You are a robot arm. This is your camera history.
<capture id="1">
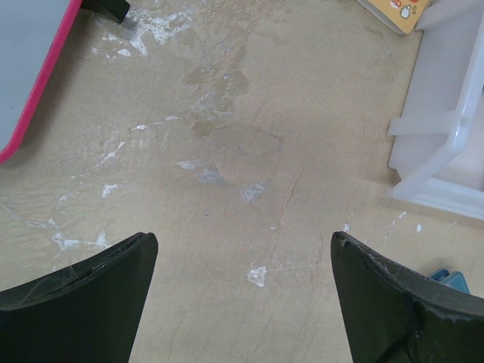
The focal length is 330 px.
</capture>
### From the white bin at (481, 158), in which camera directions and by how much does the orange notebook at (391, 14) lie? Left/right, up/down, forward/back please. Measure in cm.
10.3 centimeters to the left, 10.9 centimeters up and 4.5 centimeters back

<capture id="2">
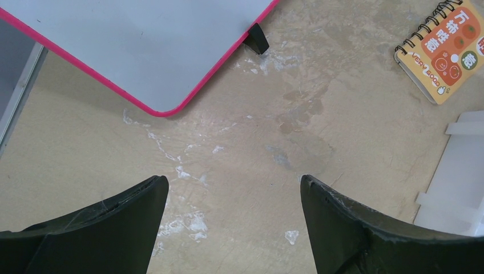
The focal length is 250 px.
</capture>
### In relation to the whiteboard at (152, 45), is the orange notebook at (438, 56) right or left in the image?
Right

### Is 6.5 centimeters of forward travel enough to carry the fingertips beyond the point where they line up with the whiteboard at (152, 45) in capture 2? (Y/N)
N

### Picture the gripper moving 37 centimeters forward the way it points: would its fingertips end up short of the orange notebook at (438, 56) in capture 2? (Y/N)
N

